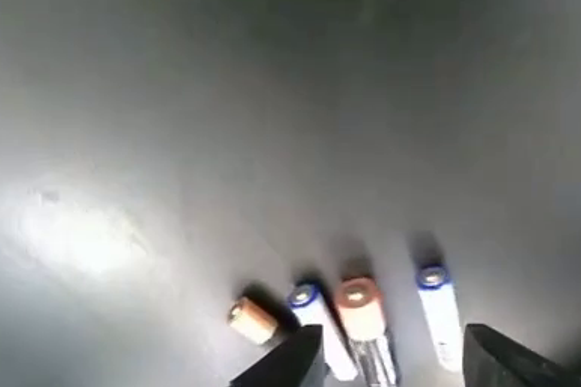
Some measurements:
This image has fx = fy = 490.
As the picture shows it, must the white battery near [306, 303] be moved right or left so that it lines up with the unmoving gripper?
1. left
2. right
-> 2. right
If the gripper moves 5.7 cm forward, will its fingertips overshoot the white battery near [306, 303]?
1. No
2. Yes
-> 2. Yes
